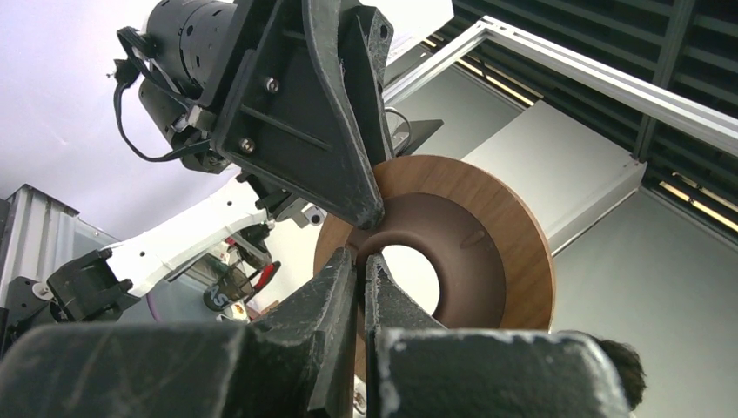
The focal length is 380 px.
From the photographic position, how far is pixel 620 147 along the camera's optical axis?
247.9 centimetres

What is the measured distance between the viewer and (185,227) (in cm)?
50.0

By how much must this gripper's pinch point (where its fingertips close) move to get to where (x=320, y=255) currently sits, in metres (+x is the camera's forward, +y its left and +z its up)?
(0.023, 0.020, -0.003)

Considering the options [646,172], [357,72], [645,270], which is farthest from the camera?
[646,172]

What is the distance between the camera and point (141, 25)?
22.37 inches

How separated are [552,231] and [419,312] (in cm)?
255.3

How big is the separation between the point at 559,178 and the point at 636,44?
34.61 inches

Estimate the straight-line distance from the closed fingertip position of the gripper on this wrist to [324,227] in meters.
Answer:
0.030

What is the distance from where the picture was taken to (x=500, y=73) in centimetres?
311.2

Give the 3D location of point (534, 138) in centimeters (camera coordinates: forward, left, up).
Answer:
(273.2, -116.8, 54.0)

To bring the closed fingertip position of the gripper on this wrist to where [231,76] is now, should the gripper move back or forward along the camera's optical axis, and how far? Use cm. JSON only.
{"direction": "forward", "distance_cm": 2.7}

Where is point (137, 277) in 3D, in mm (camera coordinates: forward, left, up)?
(465, 294, -80)

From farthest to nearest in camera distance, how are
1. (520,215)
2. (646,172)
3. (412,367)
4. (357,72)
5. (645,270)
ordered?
(646,172) > (645,270) > (357,72) > (520,215) > (412,367)

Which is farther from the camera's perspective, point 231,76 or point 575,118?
point 575,118

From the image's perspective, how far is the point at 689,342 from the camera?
204.4 cm

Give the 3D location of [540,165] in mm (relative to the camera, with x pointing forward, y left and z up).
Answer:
(2619, -1155, 330)

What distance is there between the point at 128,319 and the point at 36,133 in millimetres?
331

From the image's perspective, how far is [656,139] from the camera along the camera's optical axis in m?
2.181

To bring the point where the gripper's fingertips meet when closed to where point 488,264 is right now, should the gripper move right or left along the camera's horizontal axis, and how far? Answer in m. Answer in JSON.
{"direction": "right", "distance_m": 0.045}

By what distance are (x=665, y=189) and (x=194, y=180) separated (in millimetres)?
2771

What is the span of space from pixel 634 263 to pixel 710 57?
1230 mm

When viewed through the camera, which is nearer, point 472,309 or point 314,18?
point 472,309

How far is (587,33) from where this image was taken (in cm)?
210.8

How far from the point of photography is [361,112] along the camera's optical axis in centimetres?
18.6

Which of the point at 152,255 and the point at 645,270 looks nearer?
the point at 152,255

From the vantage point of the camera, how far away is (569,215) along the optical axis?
2393 mm

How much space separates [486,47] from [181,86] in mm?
3255
